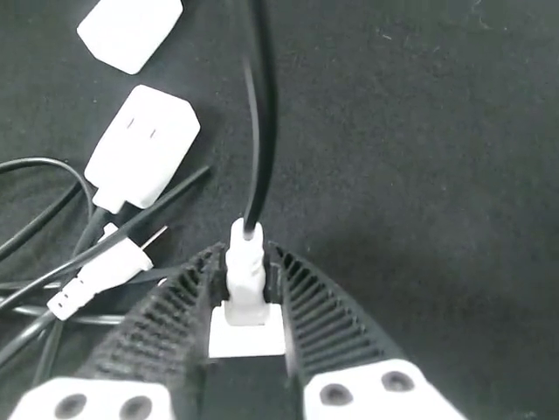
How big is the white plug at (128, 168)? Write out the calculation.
True size ≈ 5.5 cm
Endpoints: (105, 208), (173, 96)
Size in the image = √((173 - 105)² + (208 - 96)²) = 131 px
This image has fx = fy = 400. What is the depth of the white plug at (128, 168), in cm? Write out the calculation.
Depth = focal length · true size / size in the image = 400 · 5.5 / 131 = 16.8 cm
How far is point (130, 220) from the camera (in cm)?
16.5
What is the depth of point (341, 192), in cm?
17.0
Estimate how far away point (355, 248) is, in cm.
16.2
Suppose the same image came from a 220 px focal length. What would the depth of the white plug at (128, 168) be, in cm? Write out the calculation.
Depth = focal length · true size / size in the image = 220 · 5.5 / 131 = 9.2 cm
